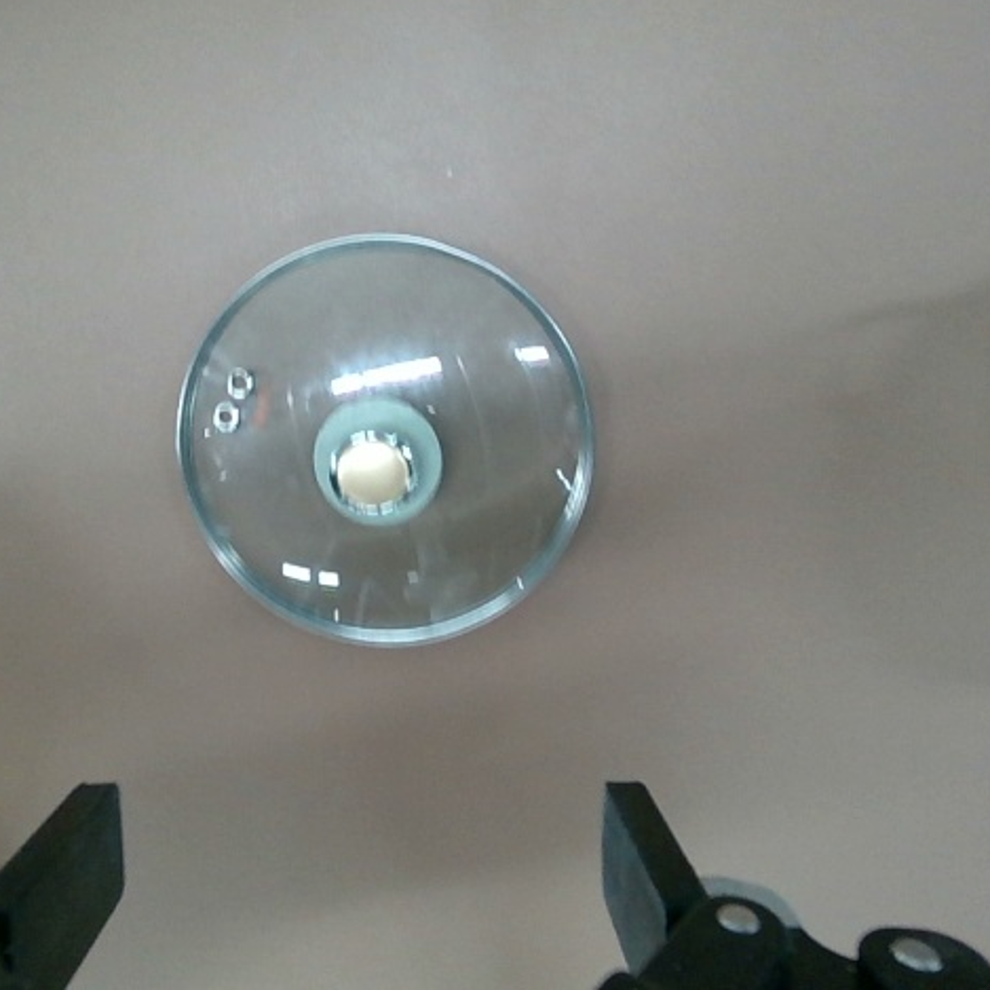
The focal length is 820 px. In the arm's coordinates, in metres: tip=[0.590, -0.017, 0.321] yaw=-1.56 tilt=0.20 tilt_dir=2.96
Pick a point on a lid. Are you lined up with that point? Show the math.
Lid: at (389, 419)
Spot straight below the gripper: (416, 461)
Offset right in the picture ~ -0.014 m
Offset up in the picture ~ 0.020 m
Picture right, in the arm's axes = (cos(yaw), sin(yaw)) = (cos(-1.56), sin(-1.56)) = (0.011, -1.000)
Picture up, in the arm's axes = (-sin(yaw), cos(yaw)) = (1.000, 0.011)
Move = offset right * picture right + offset up * picture up = -0.014 * (0.011, -1.000) + 0.020 * (1.000, 0.011) = (0.020, 0.014) m
Target = tip + move = (0.590, -0.017) + (0.020, 0.014) = (0.610, -0.003) m
Length of the move = sqrt(0.020**2 + 0.014**2) = 0.024 m
Lined up (within 0.02 m)? 0.024 >= 0.02, so no
